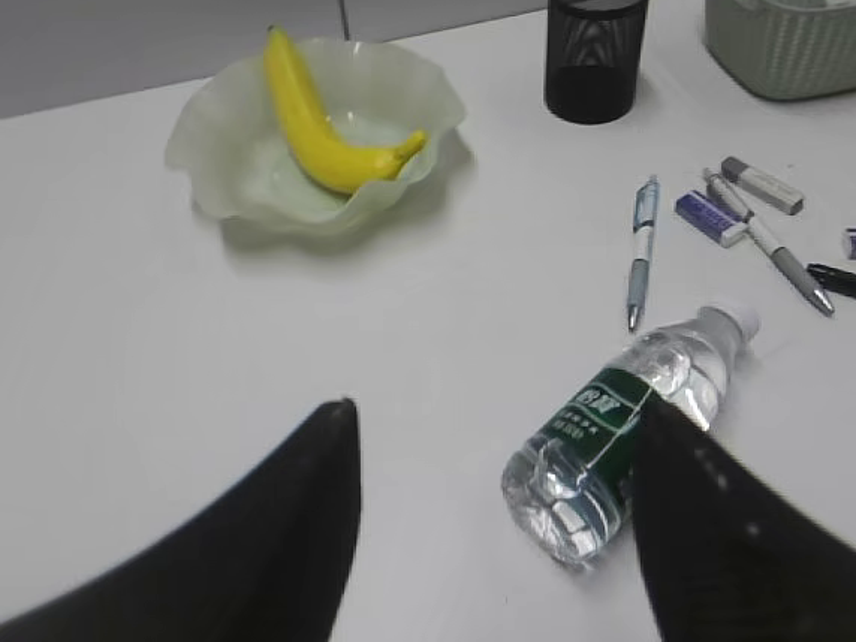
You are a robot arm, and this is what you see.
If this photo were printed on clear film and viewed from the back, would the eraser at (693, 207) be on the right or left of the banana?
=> Left
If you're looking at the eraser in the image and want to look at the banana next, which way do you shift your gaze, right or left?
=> Left
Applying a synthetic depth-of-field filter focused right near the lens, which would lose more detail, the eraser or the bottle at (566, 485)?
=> The eraser
